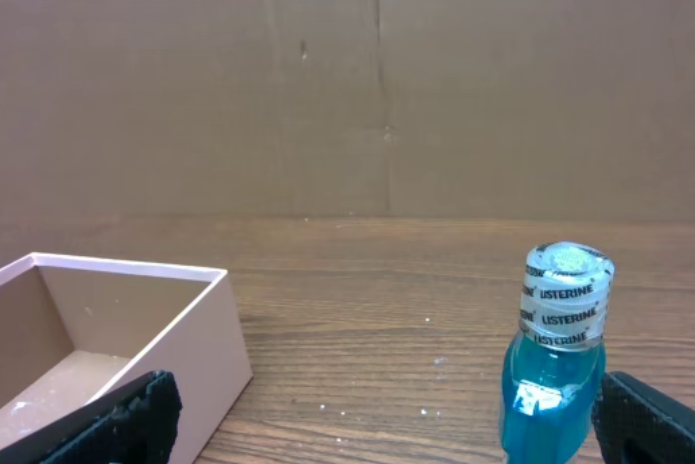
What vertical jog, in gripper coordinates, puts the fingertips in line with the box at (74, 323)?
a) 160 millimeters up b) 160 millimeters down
b)
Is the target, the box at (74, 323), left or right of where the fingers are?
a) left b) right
a)
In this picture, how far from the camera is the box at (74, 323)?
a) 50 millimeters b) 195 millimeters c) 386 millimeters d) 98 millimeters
c)
